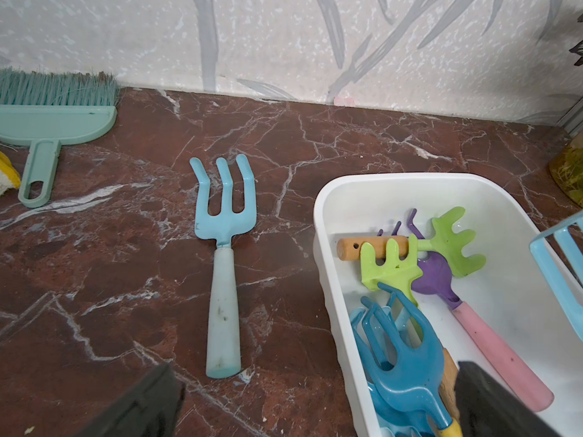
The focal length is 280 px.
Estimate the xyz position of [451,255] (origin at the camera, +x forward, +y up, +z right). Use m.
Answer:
(0.327, -0.042, 0.195)

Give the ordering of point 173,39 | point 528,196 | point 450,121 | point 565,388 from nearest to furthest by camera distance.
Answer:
1. point 565,388
2. point 173,39
3. point 528,196
4. point 450,121

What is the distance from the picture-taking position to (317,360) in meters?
0.247

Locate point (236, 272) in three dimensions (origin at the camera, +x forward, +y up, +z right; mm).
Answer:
(279, -49, -52)

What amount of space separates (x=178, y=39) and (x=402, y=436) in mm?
495

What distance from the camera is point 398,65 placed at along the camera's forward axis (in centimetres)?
47.3

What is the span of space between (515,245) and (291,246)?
254 millimetres

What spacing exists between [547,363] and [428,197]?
7.81 inches

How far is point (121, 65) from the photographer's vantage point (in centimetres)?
41.7

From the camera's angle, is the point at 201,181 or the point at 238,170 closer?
the point at 201,181

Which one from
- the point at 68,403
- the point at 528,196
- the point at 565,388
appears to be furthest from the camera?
the point at 528,196

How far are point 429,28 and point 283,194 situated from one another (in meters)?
0.358

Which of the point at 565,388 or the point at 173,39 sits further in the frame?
the point at 173,39

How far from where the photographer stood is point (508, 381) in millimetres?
243

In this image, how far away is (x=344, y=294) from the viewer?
28.2 cm

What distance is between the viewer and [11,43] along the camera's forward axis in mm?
381

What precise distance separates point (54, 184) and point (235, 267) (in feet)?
0.645

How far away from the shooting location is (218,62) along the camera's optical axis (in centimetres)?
43.1

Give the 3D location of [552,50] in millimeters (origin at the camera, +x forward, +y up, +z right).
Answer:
(491, 299, 496)

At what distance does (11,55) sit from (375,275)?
0.519m

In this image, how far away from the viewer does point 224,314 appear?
23.2 centimetres

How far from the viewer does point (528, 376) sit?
0.241m

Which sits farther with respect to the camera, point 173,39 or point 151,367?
point 173,39
